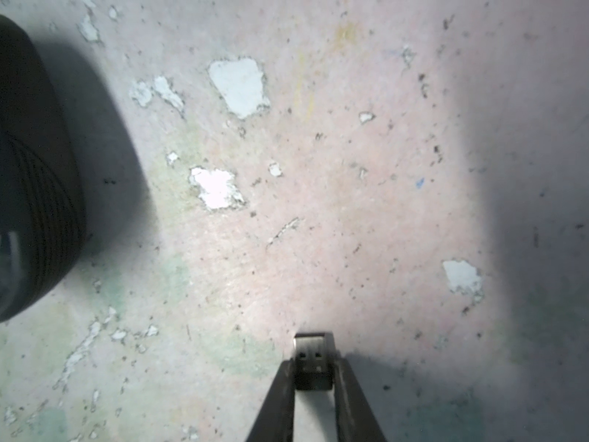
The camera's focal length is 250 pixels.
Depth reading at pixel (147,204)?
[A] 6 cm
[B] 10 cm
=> [B] 10 cm
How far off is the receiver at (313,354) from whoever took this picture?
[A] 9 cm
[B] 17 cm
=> [A] 9 cm
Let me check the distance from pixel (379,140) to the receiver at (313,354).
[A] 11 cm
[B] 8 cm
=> [B] 8 cm
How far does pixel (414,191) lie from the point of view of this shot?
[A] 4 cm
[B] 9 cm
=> [B] 9 cm
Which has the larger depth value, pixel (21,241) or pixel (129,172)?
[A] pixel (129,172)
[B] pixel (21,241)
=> [A] pixel (129,172)
